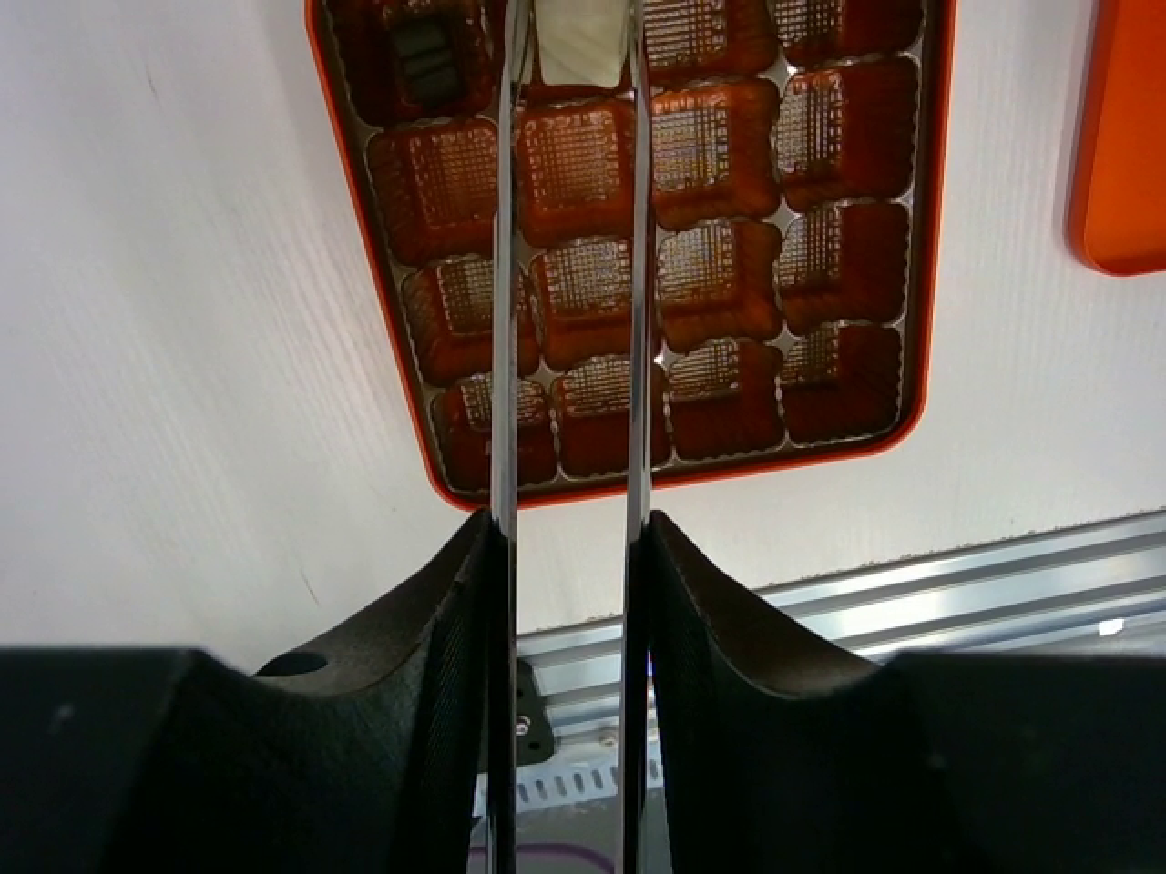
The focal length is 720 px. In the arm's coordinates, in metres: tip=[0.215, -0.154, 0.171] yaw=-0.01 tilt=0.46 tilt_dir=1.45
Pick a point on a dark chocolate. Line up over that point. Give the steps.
Dark chocolate: at (429, 37)
Spot straight below the gripper: (553, 360)
Error right in the picture ~ -0.036 m
Error up in the picture ~ 0.103 m
Picture right, in the arm's axes = (cos(yaw), sin(yaw)) = (cos(-0.01), sin(-0.01)) = (1.000, -0.010)
Picture up, in the arm's axes = (-sin(yaw), cos(yaw)) = (0.010, 1.000)
Move = error right * picture right + error up * picture up = -0.036 * (1.000, -0.010) + 0.103 * (0.010, 1.000) = (-0.035, 0.103) m
Goal = tip + move = (0.215, -0.154) + (-0.035, 0.103) = (0.180, -0.051) m
Distance to move = sqrt((-0.035)**2 + 0.103**2) = 0.109 m
Lined up to begin with (within 0.02 m)? 0.109 >= 0.02, so no
